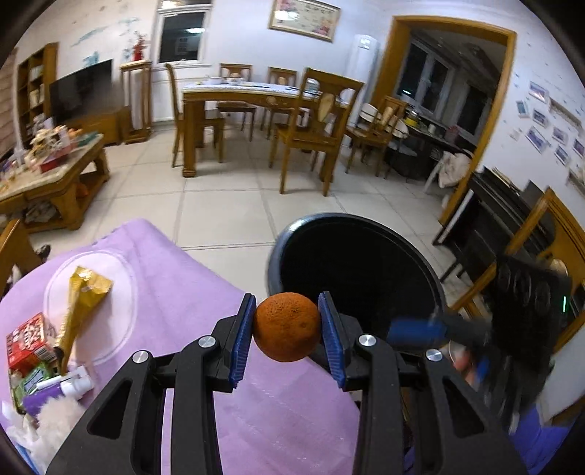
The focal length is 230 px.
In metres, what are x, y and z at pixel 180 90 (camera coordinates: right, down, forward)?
(-1.554, -2.233, 2.424)

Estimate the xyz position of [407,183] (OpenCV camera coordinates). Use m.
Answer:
(1.652, -0.840, 2.735)

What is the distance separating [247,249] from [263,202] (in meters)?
0.515

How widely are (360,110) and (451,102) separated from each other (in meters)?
2.457

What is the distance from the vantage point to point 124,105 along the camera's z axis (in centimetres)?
200.6

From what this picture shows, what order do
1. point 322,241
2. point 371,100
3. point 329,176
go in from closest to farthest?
point 322,241 → point 329,176 → point 371,100

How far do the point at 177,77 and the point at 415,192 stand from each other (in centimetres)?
373.5

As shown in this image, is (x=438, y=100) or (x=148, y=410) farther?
(x=438, y=100)

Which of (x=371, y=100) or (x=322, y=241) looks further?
(x=371, y=100)

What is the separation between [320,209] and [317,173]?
0.684 meters

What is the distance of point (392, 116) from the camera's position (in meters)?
2.206

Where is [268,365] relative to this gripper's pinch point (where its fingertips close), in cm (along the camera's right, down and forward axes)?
(-1.8, 7.6, 5.6)

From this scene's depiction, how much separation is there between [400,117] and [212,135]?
2.316 meters

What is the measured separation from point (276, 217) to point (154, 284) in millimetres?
1403

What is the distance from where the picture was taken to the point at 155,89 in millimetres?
2243

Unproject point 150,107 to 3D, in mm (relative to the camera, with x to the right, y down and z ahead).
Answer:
(-1892, -1896, 2260)

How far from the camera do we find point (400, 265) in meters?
0.362

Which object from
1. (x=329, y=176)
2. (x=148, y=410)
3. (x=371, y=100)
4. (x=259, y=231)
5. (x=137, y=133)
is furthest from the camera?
(x=371, y=100)

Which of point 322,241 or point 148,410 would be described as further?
point 322,241

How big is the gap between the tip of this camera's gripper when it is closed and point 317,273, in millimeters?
247

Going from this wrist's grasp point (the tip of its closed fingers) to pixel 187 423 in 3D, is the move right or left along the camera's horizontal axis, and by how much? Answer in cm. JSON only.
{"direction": "left", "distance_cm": 2.5}

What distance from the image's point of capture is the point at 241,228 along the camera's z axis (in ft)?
4.764

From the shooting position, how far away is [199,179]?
181.0 cm

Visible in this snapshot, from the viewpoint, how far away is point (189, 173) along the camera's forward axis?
179.6cm

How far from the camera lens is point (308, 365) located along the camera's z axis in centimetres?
19.0

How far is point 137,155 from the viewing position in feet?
6.624

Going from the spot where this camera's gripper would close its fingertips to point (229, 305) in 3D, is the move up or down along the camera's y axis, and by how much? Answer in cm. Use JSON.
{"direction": "down", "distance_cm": 2.9}
